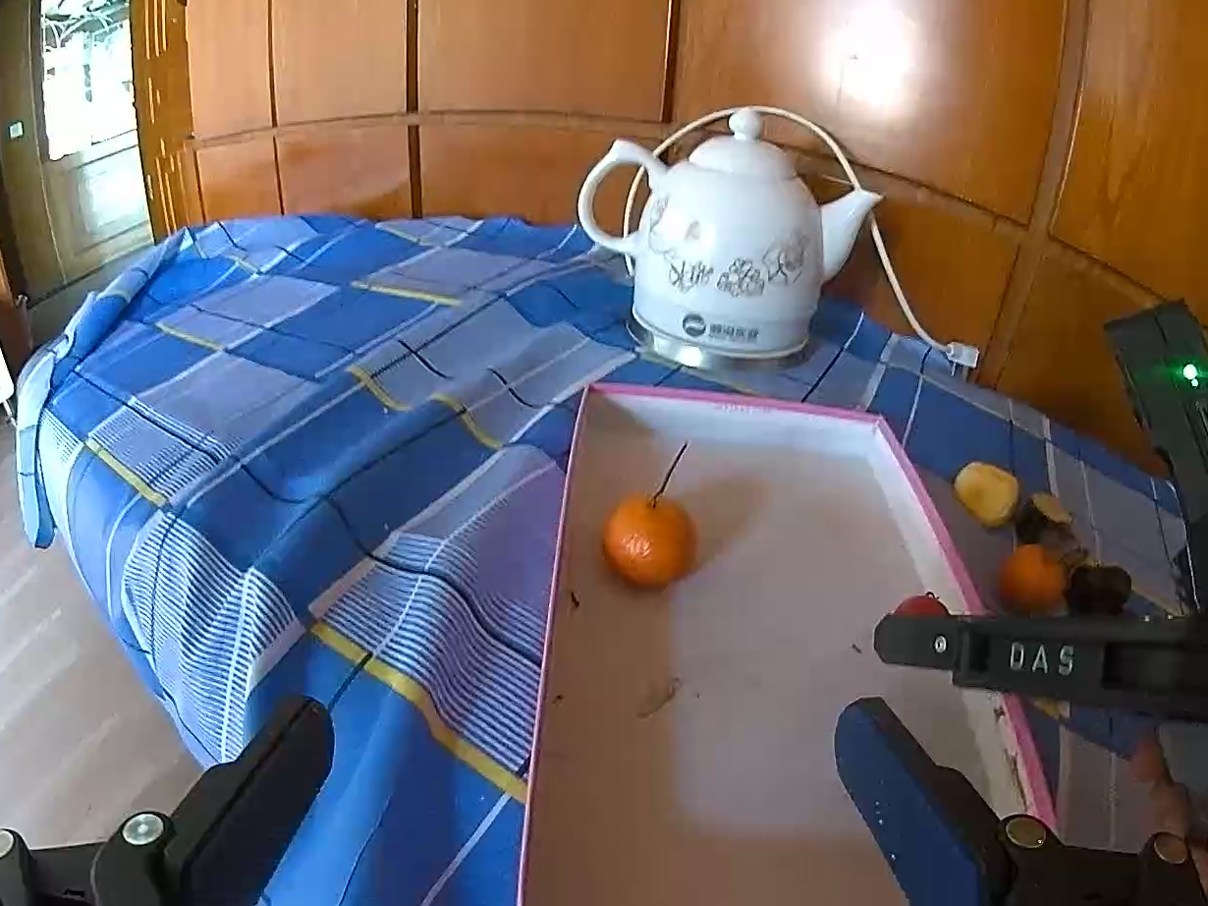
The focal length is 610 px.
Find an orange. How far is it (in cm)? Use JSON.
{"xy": [649, 535], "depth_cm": 25.3}
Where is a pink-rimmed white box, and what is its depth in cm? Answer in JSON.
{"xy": [693, 836], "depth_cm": 18.5}
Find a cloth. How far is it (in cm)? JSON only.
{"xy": [295, 446], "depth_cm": 33.4}
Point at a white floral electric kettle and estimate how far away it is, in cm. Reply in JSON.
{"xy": [732, 252], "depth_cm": 38.5}
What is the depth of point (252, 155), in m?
0.882
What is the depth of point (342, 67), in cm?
67.3
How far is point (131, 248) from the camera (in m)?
2.889
